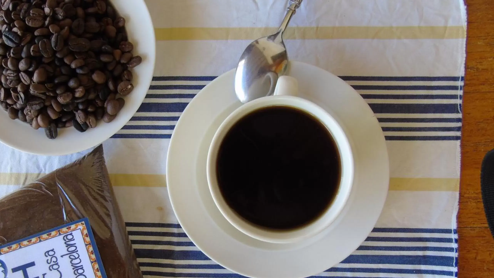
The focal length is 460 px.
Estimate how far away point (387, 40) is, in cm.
35.5
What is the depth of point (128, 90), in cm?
33.5
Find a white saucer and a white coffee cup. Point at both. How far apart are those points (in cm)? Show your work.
White saucer: at (253, 249), depth ≈ 32.1 cm
White coffee cup: at (336, 133), depth ≈ 28.9 cm
Difference across the image ≈ 9.3 cm
Depth difference = 32.1 - 28.9 = 3.2 cm
Straight-line distance = √(difference across the image² + depth difference²) = √(9.3² + 3.2²) = 9.8 cm
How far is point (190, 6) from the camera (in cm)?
36.5
